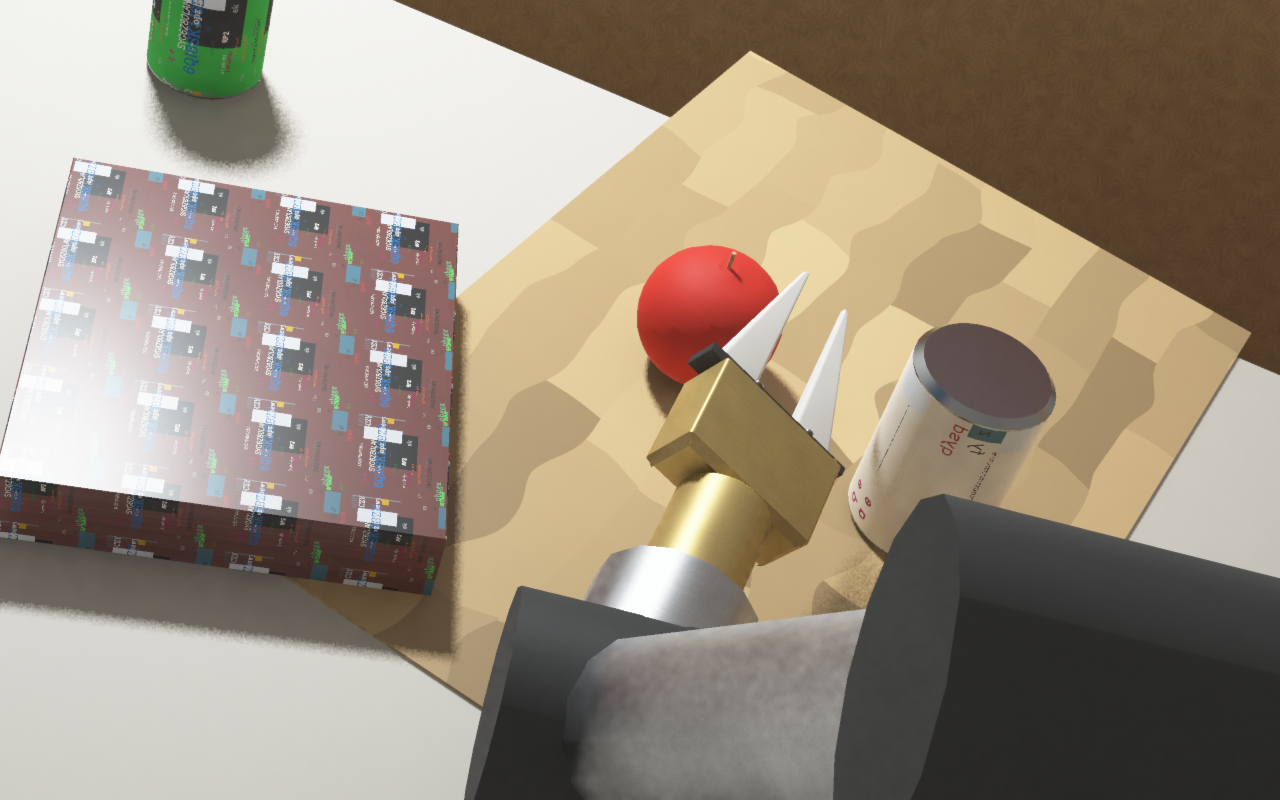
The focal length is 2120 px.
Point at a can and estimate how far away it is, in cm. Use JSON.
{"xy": [952, 427], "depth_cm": 101.8}
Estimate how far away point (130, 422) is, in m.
0.97
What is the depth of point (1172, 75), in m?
1.52
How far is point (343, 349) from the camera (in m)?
1.03
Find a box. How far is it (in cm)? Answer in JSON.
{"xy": [237, 382], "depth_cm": 100.0}
